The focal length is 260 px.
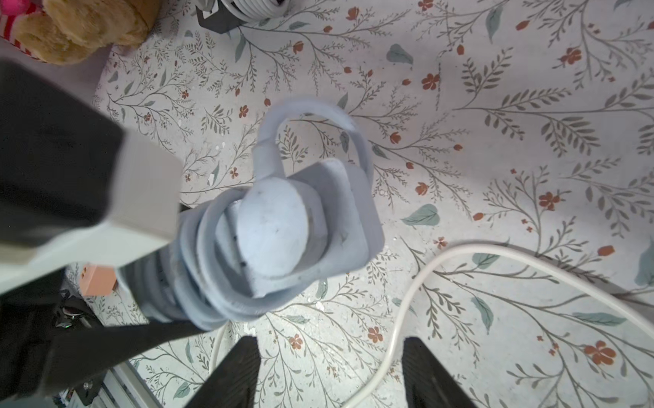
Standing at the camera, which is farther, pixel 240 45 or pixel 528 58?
pixel 240 45

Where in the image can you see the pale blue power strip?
[284, 237]

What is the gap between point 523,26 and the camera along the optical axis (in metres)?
0.229

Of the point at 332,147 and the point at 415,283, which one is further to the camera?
the point at 332,147

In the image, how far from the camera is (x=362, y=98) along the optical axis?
0.928ft

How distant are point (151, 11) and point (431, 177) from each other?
52.1cm

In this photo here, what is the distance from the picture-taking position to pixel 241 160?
342mm

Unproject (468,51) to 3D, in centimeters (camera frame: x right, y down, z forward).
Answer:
(13.5, -13.5, 24.4)

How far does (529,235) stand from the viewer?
207 mm

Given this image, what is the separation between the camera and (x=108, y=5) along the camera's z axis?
37.2cm

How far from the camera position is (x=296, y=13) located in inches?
13.23

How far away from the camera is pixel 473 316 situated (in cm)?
21.4

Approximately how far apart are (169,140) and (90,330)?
0.359 metres

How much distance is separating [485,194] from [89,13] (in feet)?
1.647

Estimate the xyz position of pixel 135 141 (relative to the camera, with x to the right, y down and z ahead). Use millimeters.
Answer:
(-57, -17, 77)

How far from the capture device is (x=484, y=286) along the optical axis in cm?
21.4

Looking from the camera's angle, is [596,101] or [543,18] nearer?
[596,101]

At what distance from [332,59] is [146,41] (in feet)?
1.275
